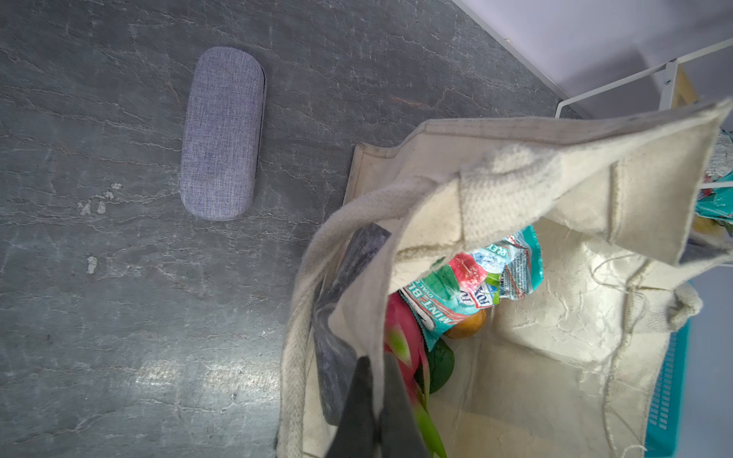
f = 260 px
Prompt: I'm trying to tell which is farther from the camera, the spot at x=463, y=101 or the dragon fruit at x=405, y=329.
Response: The spot at x=463, y=101.

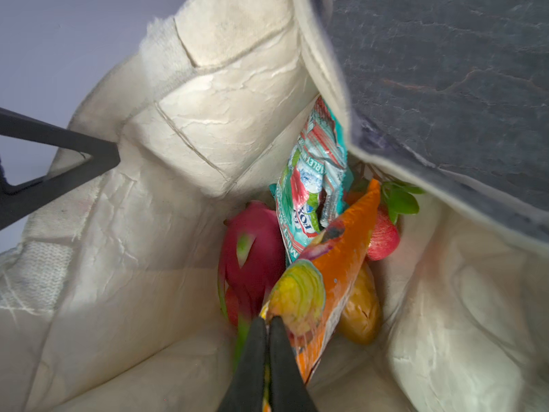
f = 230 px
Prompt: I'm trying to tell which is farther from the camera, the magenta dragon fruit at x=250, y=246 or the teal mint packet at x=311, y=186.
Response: The magenta dragon fruit.

